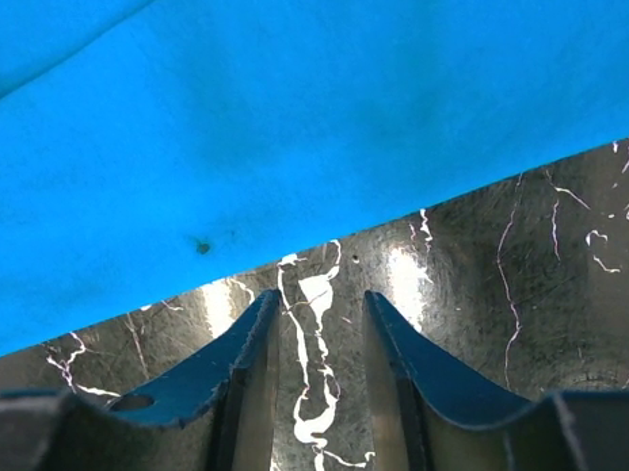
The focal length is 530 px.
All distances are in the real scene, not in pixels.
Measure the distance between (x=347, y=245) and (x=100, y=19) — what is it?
0.128 metres

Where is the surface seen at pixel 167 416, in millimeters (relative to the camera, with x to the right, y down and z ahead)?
(-19, 23, 68)

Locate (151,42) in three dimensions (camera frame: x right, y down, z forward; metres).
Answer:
(-0.060, -0.071, 0.195)

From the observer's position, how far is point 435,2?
183mm

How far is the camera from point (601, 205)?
0.685ft

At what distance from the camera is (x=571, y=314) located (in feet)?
0.748

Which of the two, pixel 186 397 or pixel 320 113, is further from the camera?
pixel 320 113

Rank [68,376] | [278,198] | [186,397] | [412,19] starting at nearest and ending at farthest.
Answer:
[186,397] → [412,19] → [278,198] → [68,376]

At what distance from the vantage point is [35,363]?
26.1cm

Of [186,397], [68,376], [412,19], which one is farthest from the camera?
[68,376]

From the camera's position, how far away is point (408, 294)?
230mm

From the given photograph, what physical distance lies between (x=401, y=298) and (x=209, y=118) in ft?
0.361

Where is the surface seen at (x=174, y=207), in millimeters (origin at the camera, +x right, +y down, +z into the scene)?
(-57, -11, 218)

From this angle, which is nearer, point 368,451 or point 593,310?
point 593,310

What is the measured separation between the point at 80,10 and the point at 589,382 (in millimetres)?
263

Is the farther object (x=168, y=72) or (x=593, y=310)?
(x=593, y=310)

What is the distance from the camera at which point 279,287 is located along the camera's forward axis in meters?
0.234

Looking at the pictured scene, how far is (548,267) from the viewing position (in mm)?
220

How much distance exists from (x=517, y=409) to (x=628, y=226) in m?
0.177

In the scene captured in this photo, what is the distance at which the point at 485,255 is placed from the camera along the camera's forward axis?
8.70 inches

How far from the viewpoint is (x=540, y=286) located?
224mm

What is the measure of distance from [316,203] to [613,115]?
0.117 meters

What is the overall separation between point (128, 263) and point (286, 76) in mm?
105
